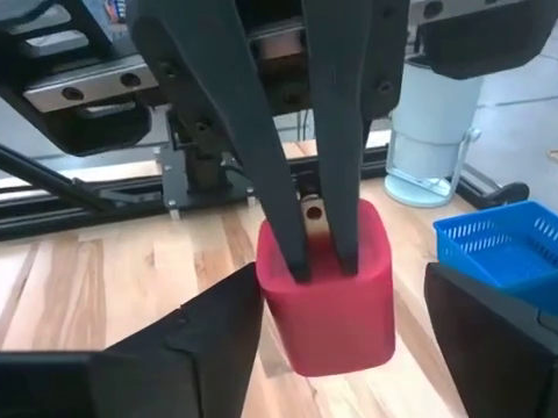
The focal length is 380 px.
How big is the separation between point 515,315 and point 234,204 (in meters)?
0.50

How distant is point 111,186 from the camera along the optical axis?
582mm

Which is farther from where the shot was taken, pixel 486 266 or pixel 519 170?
pixel 519 170

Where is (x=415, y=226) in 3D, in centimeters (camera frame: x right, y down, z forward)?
(18.6, 2.5, 49.9)

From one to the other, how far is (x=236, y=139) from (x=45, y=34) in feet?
0.26

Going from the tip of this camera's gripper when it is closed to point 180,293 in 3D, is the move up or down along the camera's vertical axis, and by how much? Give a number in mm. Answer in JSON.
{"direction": "down", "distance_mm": 72}

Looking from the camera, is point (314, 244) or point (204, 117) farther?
point (204, 117)

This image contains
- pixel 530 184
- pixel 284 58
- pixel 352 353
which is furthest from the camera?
pixel 530 184

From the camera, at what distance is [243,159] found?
0.09 meters

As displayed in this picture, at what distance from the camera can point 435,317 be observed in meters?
0.10

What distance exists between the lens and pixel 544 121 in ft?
10.25

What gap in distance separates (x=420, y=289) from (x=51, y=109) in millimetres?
375

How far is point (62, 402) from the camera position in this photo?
0.04 metres

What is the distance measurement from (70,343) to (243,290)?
35.3cm

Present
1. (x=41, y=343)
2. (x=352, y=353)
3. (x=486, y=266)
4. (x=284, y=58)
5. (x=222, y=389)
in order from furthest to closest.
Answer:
(x=486, y=266) > (x=41, y=343) > (x=284, y=58) > (x=352, y=353) > (x=222, y=389)

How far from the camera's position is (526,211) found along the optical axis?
0.44 metres

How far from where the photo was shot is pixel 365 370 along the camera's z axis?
0.33m

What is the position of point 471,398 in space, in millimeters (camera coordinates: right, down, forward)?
(43, 42, 80)

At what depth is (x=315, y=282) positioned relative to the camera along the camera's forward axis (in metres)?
0.09

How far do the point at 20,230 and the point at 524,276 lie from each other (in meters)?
0.62

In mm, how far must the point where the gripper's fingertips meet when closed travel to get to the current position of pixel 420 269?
357

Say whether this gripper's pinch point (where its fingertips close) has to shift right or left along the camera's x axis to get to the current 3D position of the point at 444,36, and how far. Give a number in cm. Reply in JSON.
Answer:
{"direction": "right", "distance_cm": 4.4}

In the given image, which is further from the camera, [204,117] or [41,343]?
[41,343]

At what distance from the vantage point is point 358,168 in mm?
86

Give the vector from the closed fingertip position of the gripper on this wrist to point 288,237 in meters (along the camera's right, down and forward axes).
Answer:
(-0.017, -0.013, -0.023)

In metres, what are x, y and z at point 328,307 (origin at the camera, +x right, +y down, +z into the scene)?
(0.012, 0.024, 0.091)

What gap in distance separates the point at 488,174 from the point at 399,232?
2.29m
